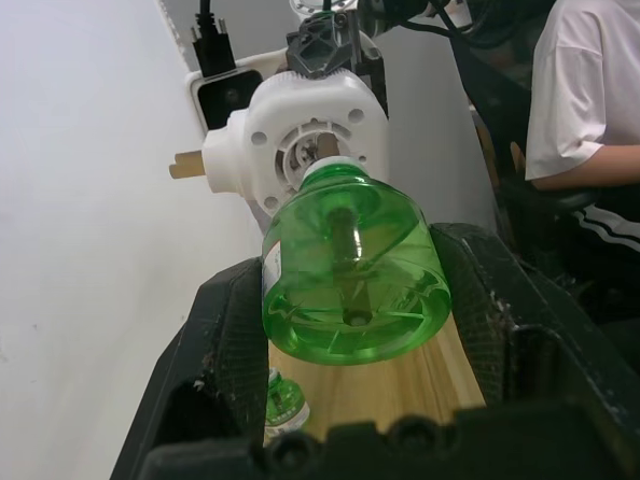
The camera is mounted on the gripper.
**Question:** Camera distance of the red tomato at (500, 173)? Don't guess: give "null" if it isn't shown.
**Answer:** null

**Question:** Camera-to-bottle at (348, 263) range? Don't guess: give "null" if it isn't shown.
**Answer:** approx. 8.9 cm

